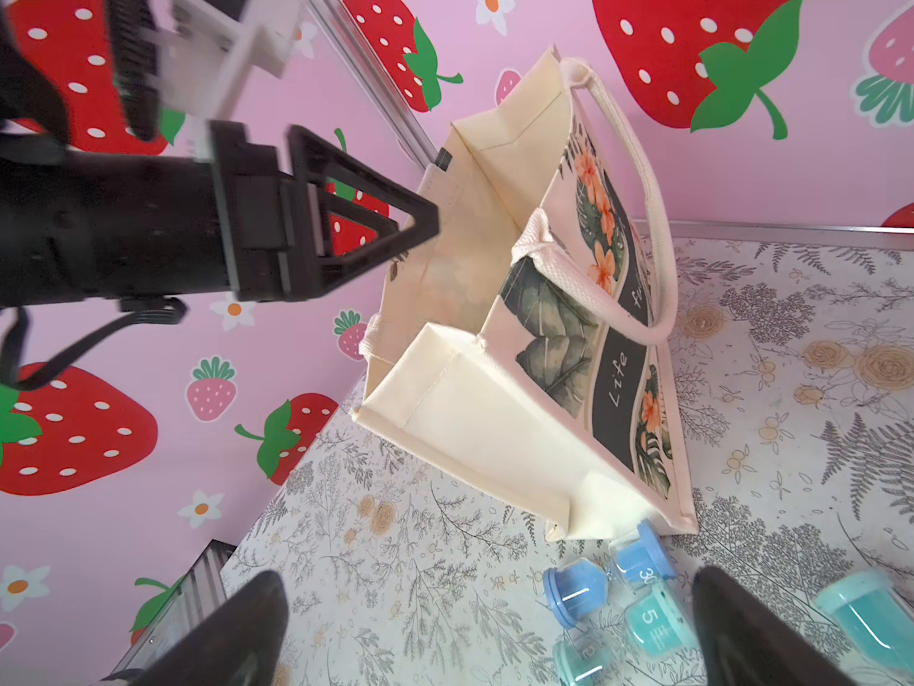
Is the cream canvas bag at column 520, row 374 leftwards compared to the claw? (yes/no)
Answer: no
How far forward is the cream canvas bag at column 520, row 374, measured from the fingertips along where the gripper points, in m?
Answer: 0.126
